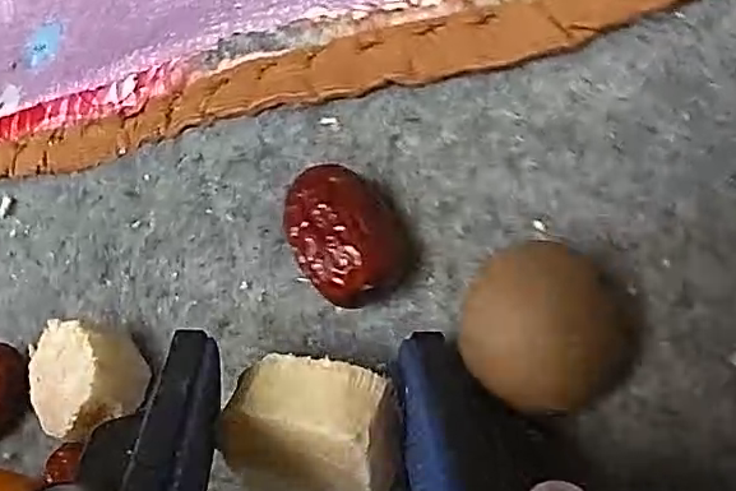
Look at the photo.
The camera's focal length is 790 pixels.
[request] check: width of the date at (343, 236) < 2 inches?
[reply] Yes.
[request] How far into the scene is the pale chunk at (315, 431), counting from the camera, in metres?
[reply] 0.104 metres.
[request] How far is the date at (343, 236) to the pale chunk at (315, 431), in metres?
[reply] 0.038 metres.
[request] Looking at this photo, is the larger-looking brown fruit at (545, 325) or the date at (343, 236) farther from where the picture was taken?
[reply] The date.
